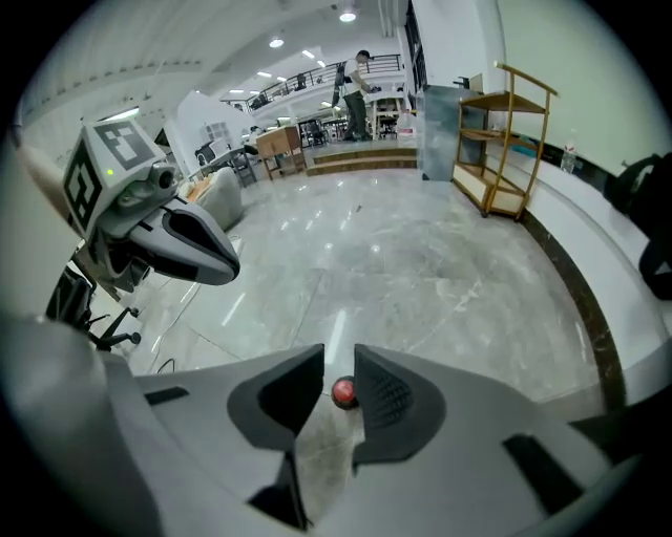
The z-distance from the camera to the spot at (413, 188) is 1.144 metres.
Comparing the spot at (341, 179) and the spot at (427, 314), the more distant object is the spot at (341, 179).
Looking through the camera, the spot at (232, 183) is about 1.111 metres away.
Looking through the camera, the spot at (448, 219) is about 0.754 metres away.
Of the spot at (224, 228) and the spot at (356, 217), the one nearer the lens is the spot at (356, 217).
